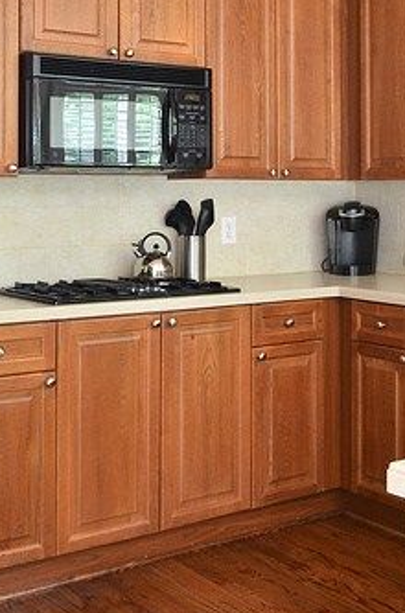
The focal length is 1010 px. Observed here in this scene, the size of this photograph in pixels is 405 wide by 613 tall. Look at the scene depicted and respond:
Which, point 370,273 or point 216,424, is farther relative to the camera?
point 370,273

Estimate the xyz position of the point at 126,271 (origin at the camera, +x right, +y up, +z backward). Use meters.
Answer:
(-0.30, 0.14, -4.10)

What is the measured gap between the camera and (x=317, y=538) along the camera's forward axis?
389 cm

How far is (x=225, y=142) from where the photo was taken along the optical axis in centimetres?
402

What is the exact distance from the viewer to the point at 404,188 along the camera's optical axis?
14.8 ft

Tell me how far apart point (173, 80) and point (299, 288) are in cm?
94

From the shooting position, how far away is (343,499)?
419 cm

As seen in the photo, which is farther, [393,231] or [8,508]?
[393,231]

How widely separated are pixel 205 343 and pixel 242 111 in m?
0.99

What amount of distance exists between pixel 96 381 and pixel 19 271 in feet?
2.03

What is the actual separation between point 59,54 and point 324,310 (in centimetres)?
142

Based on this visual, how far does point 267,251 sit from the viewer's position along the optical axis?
14.8 feet

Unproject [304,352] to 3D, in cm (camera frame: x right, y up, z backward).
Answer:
(40, -18, -399)

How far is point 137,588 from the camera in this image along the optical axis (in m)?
3.47

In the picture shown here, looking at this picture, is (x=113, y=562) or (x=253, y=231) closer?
(x=113, y=562)

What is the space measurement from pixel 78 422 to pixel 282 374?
86cm

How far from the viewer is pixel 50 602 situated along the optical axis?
3.39 metres

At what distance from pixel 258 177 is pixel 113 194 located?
590 millimetres

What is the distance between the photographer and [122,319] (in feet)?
11.5

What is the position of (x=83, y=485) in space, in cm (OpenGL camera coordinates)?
(-38, -58, -349)

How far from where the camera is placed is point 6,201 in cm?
379
